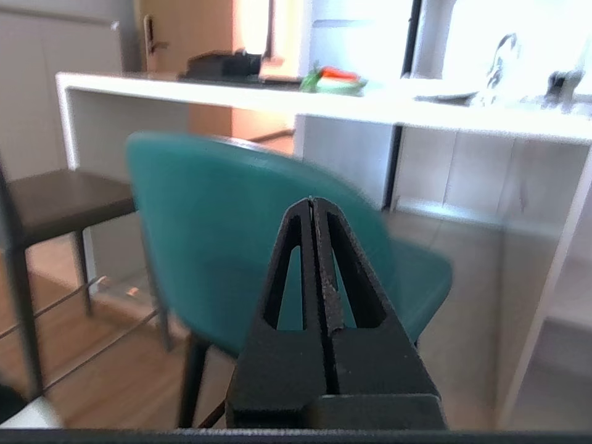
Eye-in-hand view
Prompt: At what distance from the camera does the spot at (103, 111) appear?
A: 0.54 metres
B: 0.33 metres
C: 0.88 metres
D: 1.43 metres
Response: D

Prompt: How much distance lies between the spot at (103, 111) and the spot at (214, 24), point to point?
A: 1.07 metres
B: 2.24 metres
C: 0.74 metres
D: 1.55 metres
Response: B

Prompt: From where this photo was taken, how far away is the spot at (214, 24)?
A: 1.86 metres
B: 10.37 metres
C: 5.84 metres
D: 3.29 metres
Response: D

